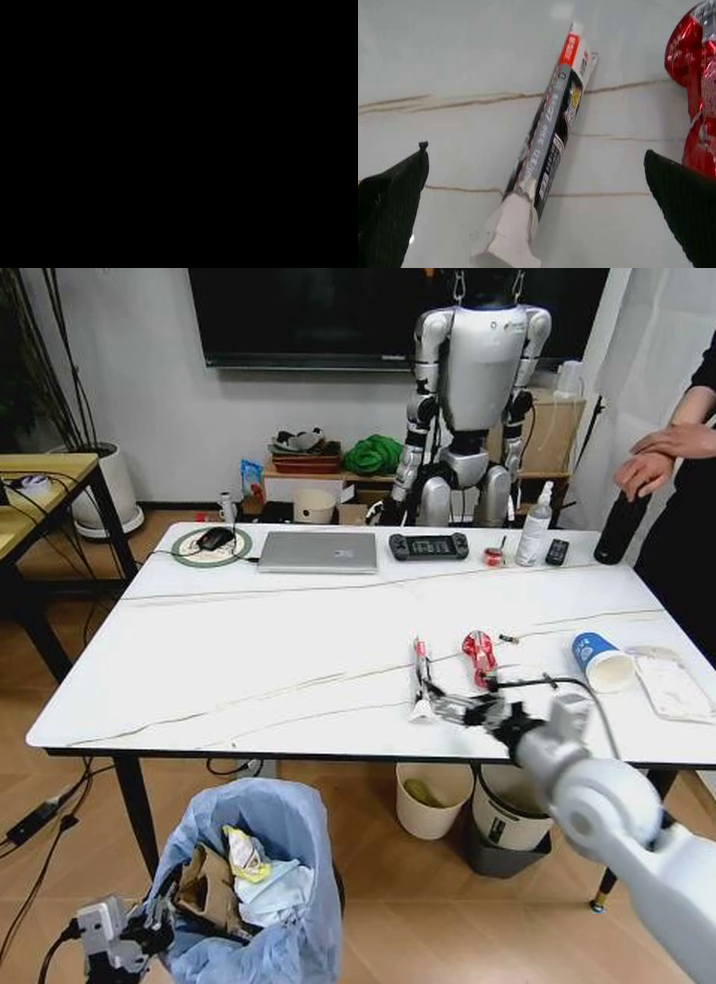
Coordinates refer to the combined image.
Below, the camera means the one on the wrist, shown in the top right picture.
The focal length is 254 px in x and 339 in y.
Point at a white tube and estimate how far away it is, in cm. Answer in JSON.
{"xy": [544, 139], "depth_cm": 19.7}
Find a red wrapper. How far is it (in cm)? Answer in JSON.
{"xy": [714, 96], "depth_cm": 17.6}
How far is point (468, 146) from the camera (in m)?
0.243
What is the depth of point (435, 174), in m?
0.231
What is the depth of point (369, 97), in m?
0.313
